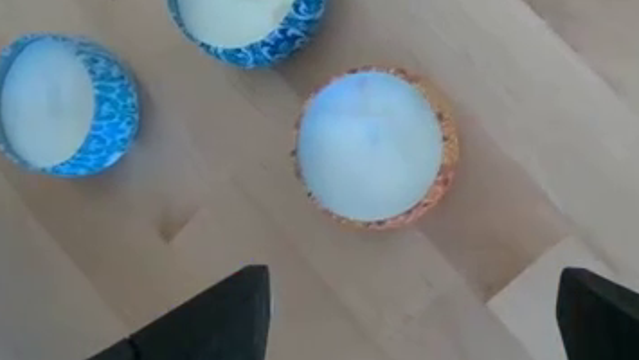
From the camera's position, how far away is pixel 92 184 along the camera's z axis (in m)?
0.294

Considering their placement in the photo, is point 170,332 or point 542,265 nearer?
point 170,332

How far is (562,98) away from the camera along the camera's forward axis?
22.4cm

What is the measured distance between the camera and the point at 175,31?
0.277 meters

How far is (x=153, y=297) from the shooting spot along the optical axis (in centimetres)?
28.5

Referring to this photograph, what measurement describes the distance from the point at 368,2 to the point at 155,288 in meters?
0.165

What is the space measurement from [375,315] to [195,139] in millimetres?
115

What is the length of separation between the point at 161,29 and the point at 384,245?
0.471ft

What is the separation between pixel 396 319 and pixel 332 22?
0.130 meters

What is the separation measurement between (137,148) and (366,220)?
127mm

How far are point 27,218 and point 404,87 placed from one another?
0.684 feet

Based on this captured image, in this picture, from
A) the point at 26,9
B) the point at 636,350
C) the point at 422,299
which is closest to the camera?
the point at 636,350

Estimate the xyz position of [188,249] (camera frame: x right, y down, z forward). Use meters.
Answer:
(-0.061, 0.032, 0.278)

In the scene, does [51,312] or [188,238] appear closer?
[188,238]

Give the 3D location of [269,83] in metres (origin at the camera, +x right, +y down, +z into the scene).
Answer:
(-0.022, -0.043, 0.263)

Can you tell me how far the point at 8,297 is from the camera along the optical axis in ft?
1.024

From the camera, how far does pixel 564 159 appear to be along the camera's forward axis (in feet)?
0.736

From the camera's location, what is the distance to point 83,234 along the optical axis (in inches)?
11.66

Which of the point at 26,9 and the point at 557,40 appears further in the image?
the point at 26,9

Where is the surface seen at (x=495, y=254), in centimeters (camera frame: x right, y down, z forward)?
(7.2, 3.1, 23.4)

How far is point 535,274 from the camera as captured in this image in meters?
0.229

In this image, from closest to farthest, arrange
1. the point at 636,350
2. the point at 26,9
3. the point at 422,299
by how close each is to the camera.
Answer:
the point at 636,350 < the point at 422,299 < the point at 26,9

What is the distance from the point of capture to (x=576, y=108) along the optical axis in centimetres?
22.2
